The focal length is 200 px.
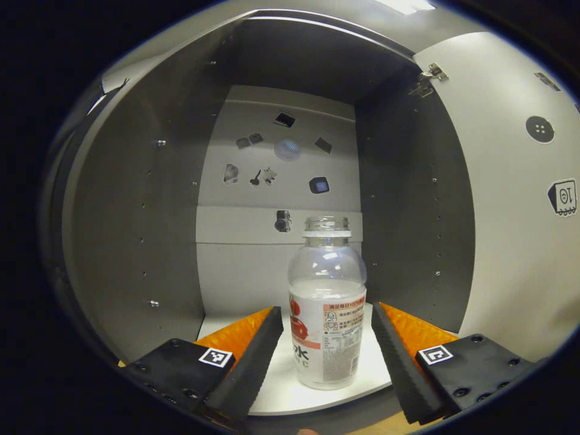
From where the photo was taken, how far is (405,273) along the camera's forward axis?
10.88 inches

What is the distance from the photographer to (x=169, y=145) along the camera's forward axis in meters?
0.18

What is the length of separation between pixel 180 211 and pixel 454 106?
45.0 centimetres

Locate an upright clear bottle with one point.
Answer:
(326, 301)

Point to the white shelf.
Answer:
[295,386]

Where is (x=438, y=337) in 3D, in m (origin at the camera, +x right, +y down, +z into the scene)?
(0.080, 0.079, 0.064)

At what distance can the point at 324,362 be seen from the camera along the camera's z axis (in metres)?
0.12

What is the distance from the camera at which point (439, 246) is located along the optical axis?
215 mm

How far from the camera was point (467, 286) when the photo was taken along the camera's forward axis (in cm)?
15.4

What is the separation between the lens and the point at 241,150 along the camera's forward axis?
15.05 inches

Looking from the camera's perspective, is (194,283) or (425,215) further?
(194,283)

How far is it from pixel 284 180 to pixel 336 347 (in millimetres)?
349

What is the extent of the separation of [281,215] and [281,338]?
0.826ft

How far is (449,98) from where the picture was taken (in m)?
0.17

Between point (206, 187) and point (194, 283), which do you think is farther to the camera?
point (206, 187)

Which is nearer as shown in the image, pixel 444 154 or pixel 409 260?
pixel 444 154

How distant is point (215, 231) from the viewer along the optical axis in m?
0.33

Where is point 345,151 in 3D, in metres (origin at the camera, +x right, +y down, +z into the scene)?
(0.137, -0.193, 0.449)

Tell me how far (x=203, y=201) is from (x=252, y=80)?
1.255ft
